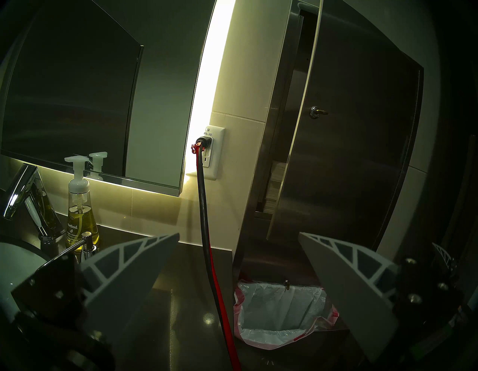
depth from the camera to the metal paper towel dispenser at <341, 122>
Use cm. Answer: 41 centimetres
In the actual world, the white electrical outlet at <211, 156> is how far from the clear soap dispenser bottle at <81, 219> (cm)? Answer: 32 centimetres
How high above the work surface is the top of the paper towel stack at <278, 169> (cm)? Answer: 25 centimetres
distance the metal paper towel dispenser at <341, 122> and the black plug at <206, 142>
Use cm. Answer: 32 centimetres
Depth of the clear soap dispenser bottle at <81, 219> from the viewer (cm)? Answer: 34 centimetres
